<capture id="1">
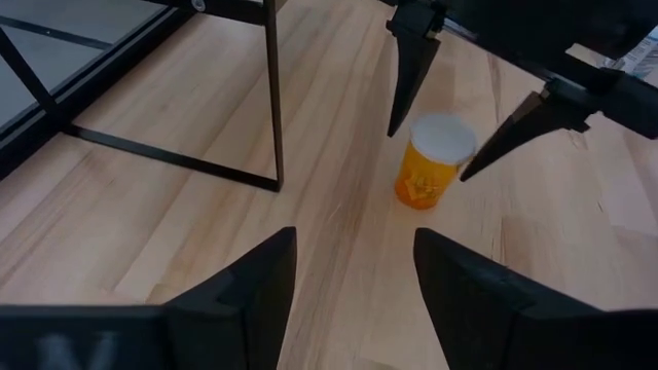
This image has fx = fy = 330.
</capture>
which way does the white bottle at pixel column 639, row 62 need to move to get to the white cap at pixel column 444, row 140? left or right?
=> left
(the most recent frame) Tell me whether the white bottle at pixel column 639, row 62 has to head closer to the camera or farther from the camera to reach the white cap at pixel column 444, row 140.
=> closer
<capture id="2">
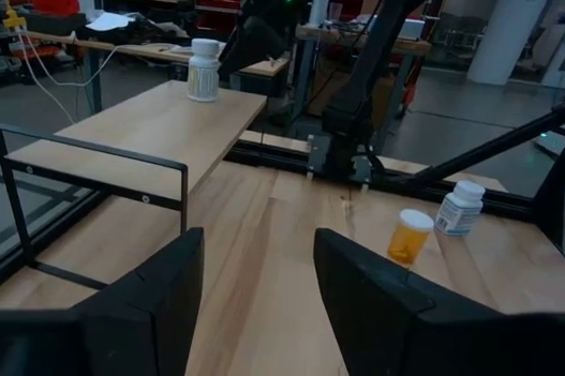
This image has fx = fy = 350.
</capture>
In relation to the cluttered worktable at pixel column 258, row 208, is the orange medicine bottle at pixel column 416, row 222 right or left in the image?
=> right
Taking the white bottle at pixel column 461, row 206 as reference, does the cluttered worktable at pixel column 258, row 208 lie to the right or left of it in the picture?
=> left
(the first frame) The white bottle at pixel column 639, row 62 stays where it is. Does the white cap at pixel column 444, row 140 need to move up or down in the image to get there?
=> up
